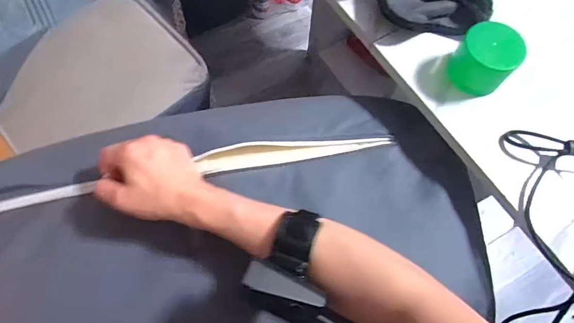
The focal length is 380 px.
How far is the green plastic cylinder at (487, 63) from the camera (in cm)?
40.3
